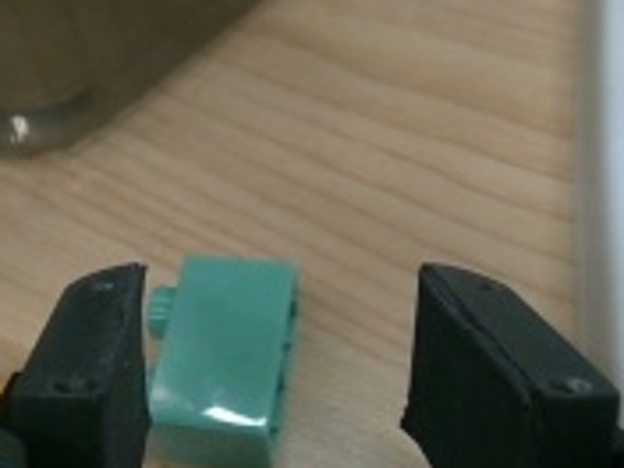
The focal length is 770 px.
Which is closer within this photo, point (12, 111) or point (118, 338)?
point (118, 338)

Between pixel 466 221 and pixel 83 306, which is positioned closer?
pixel 83 306

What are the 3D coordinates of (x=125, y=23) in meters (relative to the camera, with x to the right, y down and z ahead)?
(-0.038, -0.043, 0.155)

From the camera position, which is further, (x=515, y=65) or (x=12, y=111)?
(x=515, y=65)

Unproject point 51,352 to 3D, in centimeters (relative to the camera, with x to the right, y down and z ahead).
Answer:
(-2.6, 1.2, 7.4)

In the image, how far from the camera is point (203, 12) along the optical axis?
0.574ft

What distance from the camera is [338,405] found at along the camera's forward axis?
130 mm

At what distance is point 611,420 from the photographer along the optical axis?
73mm

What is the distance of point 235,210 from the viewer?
0.16 meters

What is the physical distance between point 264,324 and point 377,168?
0.173 ft

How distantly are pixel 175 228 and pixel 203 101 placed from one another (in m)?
0.04

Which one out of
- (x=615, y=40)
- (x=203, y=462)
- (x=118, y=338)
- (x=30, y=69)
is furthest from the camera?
(x=615, y=40)

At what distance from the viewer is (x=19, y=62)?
14.2 centimetres

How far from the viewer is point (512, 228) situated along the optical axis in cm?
15.2

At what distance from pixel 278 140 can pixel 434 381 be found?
8.7 centimetres

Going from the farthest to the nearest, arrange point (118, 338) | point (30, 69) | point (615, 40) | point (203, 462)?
point (615, 40)
point (30, 69)
point (203, 462)
point (118, 338)

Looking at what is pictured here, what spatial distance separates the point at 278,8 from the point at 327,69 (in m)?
0.03

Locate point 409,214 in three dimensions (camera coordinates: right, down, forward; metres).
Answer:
(0.019, -0.004, 0.155)

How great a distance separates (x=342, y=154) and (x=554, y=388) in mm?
99

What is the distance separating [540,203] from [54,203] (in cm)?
9.8

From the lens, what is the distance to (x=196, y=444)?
118 millimetres

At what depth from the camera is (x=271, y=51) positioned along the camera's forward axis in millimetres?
187

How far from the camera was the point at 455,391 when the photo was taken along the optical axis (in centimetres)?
8.8
